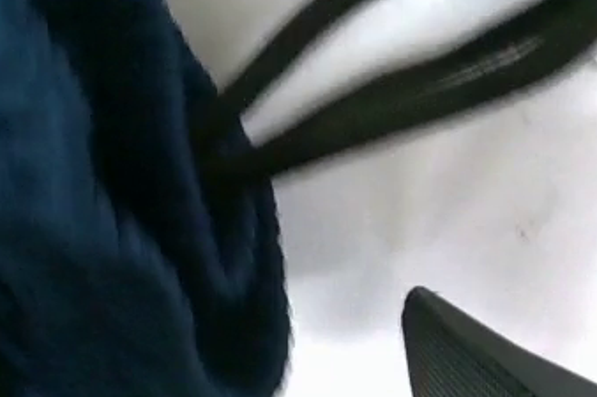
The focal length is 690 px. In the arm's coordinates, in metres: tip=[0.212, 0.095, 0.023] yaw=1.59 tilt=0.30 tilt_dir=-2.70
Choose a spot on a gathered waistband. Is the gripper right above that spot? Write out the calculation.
Gathered waistband: at (159, 196)
Spot straight below the gripper: (216, 300)
Error right in the picture ~ -0.005 m
Error up in the picture ~ 0.038 m
Picture right, in the arm's axes = (cos(yaw), sin(yaw)) = (cos(1.59), sin(1.59)) = (-0.019, 1.000)
Picture up, in the arm's axes = (-sin(yaw), cos(yaw)) = (-1.000, -0.019)
Move = error right * picture right + error up * picture up = -0.005 * (-0.019, 1.000) + 0.038 * (-1.000, -0.019) = (-0.038, -0.006) m
New position = tip + move = (0.212, 0.095) + (-0.038, -0.006) = (0.174, 0.089) m
Length of the move = sqrt((-0.038)**2 + (-0.006)**2) = 0.038 m
Lined up (within 0.02 m)? 0.038 >= 0.02, so no
